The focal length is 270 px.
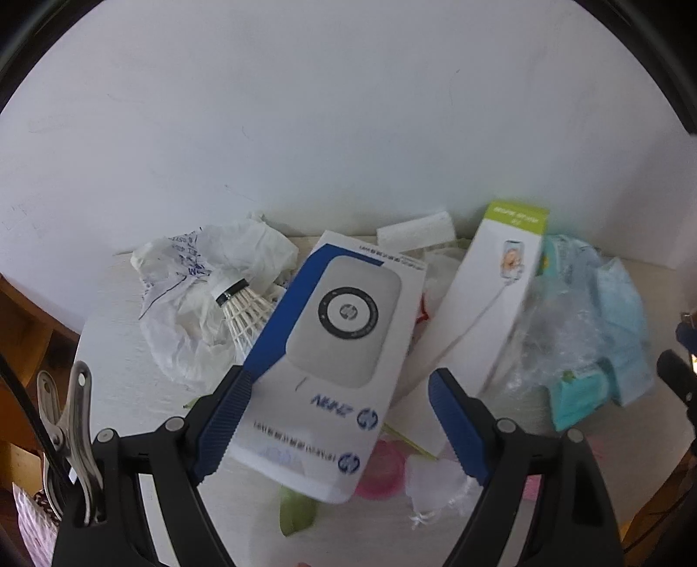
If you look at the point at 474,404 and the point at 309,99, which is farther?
the point at 309,99

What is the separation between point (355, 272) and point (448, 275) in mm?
131

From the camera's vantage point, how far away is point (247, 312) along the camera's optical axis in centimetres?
18.1

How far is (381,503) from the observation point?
6.80 inches

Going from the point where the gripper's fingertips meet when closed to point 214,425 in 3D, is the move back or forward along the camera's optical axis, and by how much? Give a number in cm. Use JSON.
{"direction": "back", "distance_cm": 5.5}

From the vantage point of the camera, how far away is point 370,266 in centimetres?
18.3

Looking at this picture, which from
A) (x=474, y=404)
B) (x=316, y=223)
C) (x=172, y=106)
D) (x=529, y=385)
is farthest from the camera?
(x=316, y=223)

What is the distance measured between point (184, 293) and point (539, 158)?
1.188 feet

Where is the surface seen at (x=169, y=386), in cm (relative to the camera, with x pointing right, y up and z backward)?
(-18.1, -9.7, -23.6)

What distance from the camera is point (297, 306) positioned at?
0.519 feet

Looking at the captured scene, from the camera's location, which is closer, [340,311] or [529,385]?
[340,311]

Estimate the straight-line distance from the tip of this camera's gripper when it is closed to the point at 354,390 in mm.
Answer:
18

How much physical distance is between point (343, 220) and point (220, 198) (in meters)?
0.131

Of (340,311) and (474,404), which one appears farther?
(340,311)

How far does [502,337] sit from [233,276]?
0.203m

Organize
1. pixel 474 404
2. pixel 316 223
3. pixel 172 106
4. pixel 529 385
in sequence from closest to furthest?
pixel 474 404
pixel 172 106
pixel 529 385
pixel 316 223

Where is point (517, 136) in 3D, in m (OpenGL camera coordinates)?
(0.161, 0.144, -0.163)

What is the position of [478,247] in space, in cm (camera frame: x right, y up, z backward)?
(12.0, 4.2, -19.8)

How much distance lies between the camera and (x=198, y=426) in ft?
0.227

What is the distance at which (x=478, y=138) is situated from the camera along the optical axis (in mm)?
174

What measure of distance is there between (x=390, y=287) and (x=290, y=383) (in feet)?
0.297

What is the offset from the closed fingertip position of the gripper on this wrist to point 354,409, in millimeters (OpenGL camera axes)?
(10, -23, 2)

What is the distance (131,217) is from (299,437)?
12.76 inches

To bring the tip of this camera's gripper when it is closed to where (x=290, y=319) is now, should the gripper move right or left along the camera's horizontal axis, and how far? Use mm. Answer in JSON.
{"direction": "left", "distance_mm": 26}

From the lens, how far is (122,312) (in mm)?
289

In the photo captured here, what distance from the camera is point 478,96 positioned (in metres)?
0.143

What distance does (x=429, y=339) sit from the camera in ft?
0.588
